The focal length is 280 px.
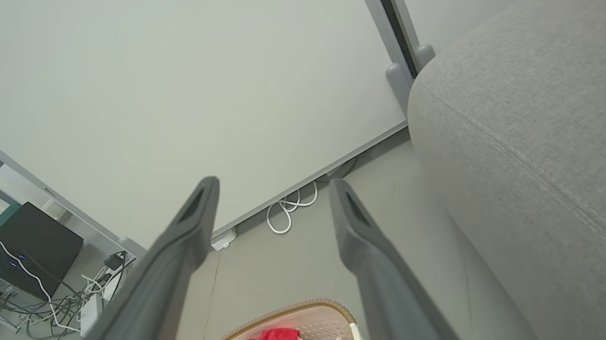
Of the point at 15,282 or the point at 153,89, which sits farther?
the point at 15,282

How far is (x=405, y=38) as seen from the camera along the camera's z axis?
0.68 meters

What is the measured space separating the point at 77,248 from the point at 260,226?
1824mm

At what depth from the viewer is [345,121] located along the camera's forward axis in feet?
2.52

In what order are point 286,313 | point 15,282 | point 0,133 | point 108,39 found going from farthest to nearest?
point 15,282
point 0,133
point 108,39
point 286,313

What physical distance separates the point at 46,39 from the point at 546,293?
905 millimetres

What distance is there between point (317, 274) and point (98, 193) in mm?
671

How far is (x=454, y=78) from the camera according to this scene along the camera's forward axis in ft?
1.17

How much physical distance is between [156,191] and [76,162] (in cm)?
22.2

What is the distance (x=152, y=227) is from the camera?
0.86 m

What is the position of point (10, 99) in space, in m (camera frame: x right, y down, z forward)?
(-0.708, -0.173, 0.585)

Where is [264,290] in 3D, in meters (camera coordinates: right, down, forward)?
(-0.106, 0.323, 0.733)

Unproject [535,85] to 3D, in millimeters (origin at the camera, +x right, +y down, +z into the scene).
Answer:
(211, -77, 265)

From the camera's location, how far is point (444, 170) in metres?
0.38

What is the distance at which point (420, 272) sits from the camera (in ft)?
1.86

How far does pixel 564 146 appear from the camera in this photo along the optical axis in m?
0.22

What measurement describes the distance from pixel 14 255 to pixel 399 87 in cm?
212.5

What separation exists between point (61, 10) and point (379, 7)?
0.68m

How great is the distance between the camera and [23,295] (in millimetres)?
1373

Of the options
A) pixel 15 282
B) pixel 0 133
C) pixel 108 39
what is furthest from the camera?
pixel 15 282

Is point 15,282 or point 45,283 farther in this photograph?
point 45,283

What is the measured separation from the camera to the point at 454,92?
34.5cm

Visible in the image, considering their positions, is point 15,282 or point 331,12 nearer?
point 331,12
